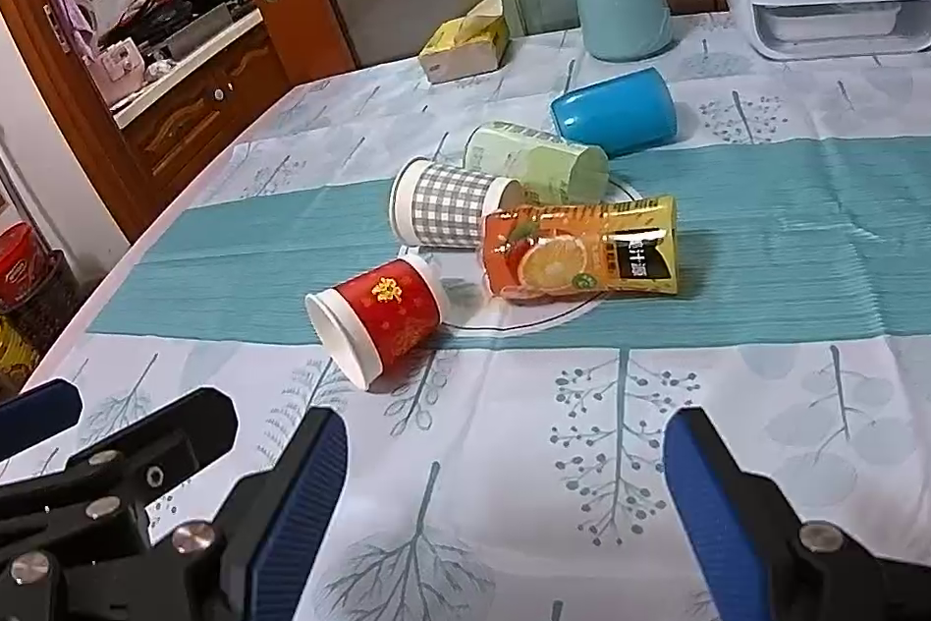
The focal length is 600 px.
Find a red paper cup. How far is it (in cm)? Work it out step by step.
Location: (368, 320)
Edge pixels: (364, 273), (398, 358)
Size in pixels = sqrt((398 - 364)**2 + (358 - 273)**2) = 92 px
Real size ~ 5.9 cm
Depth = focal length * real size / size in pixels = 600 * 5.9 / 92 = 38.5 cm
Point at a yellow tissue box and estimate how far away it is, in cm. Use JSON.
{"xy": [466, 45], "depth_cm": 75.3}
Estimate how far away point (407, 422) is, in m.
0.36
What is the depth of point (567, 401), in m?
0.34
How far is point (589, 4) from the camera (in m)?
0.67
